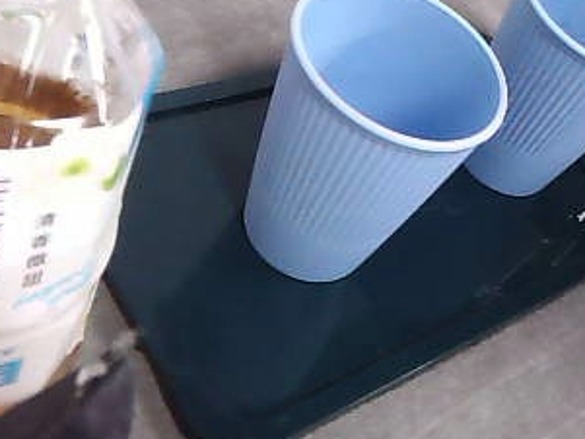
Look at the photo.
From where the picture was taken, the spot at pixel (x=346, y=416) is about 0.351 metres away.
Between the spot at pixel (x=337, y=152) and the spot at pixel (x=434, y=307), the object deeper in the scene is the spot at pixel (x=434, y=307).
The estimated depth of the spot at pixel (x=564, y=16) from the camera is 0.414 metres.
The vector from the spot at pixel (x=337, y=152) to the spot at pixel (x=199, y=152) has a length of 0.113 metres.
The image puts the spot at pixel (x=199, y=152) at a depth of 0.400 metres.
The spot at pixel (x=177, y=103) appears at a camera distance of 0.409 metres.
